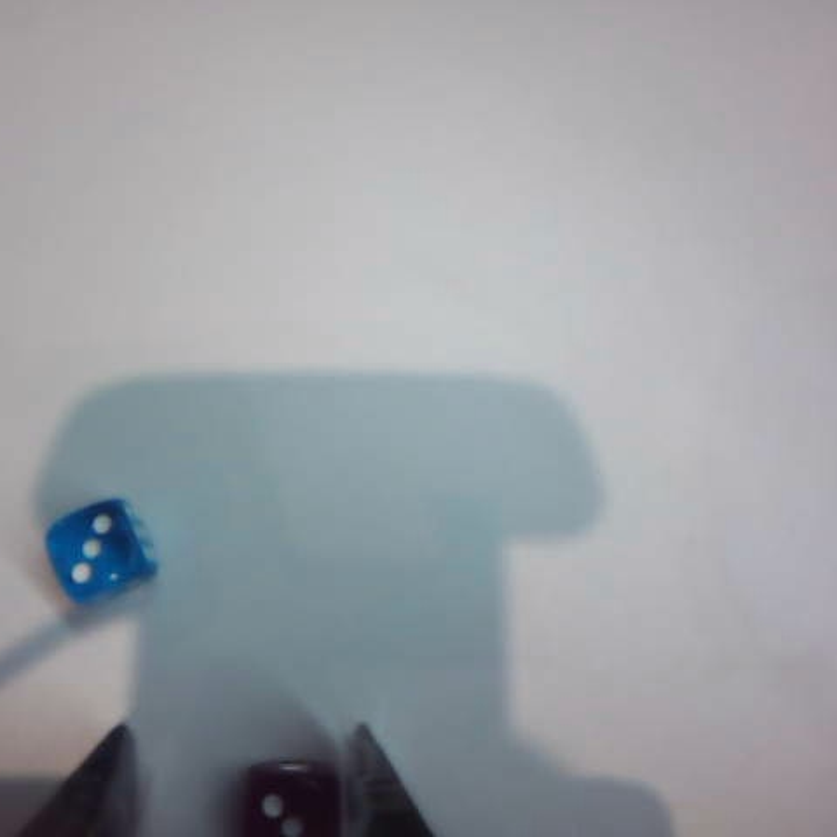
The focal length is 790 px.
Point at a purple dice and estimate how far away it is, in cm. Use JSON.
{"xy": [285, 797], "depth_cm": 10.3}
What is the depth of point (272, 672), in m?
0.115
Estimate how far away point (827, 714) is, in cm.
11.3
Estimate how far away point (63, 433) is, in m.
0.124
